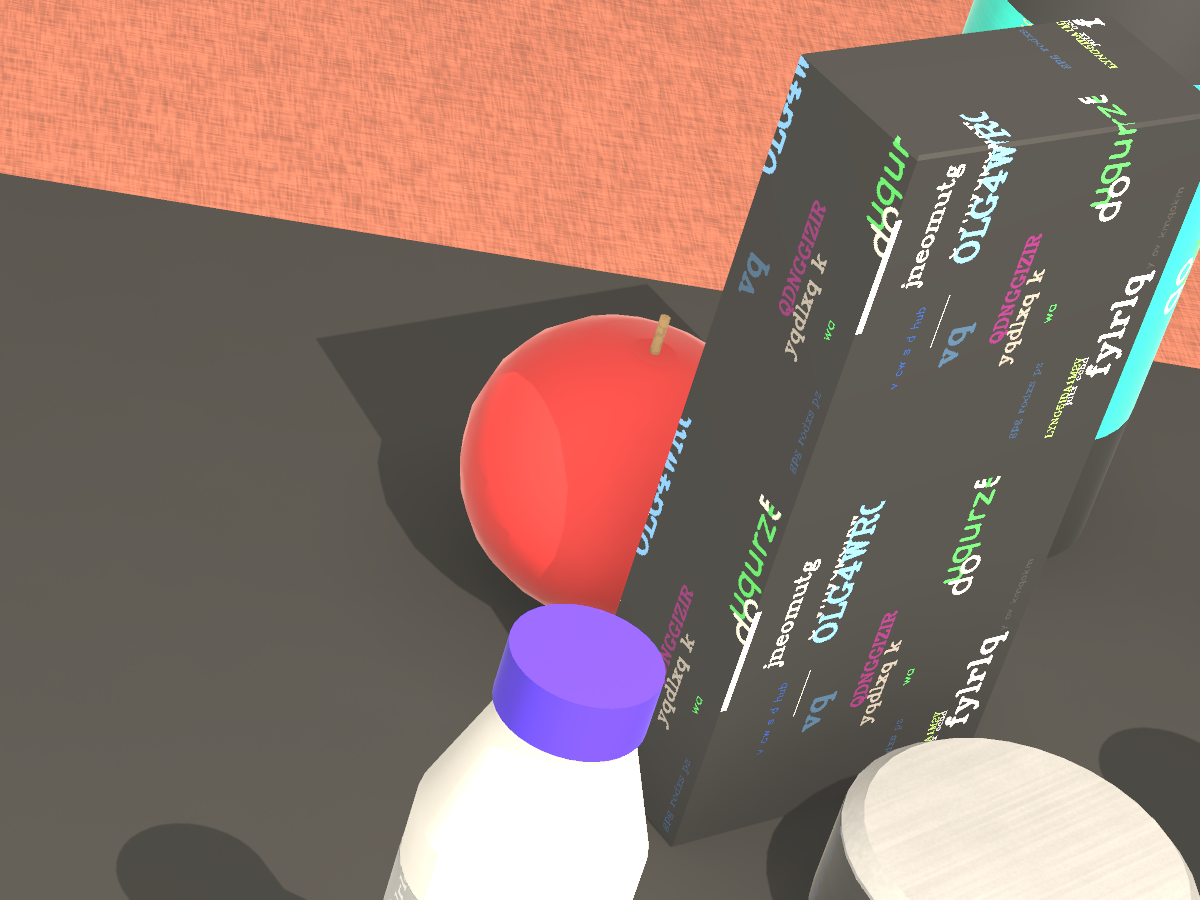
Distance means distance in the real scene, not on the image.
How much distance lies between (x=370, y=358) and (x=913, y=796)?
224 millimetres

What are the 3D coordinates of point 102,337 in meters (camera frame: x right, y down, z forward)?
(-0.129, -0.029, 1.001)

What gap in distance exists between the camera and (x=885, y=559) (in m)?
0.87

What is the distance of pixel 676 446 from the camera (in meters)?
0.87

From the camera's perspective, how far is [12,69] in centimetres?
278.0

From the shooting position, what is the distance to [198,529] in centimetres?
94.6

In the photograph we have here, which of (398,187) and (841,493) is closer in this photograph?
(841,493)

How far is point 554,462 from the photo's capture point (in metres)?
0.92

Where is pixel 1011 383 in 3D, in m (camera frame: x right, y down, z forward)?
(0.091, -0.015, 0.857)

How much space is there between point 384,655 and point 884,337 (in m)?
0.17

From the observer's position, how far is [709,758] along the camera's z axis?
2.888 ft

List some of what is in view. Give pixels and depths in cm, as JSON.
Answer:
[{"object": "box", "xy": [898, 402], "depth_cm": 83.7}]

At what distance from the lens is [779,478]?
0.84 metres

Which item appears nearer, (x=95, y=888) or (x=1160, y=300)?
(x=95, y=888)

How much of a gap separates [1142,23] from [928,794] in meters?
0.20

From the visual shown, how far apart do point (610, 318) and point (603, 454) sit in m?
0.05

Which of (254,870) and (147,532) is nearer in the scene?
(254,870)

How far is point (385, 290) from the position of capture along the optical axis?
1.05m
